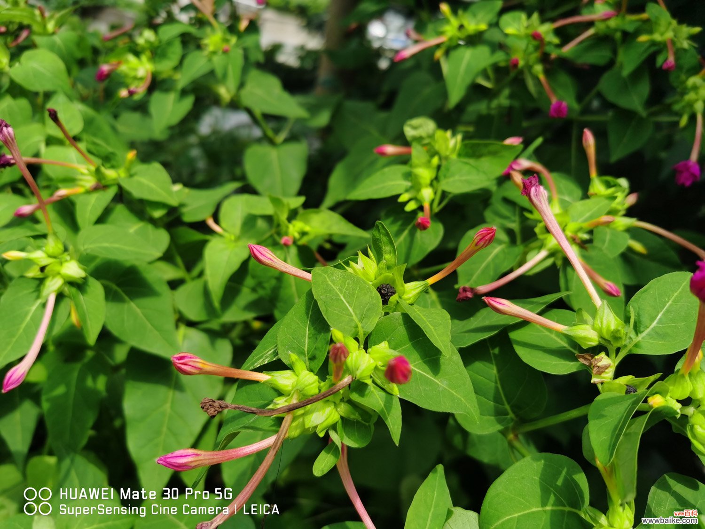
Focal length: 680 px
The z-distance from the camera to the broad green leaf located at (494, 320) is 22 cm.
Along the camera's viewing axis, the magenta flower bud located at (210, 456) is 18 cm out.
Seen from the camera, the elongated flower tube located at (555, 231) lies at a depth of 22 cm.
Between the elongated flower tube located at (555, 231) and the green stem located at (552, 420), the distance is 6 cm.
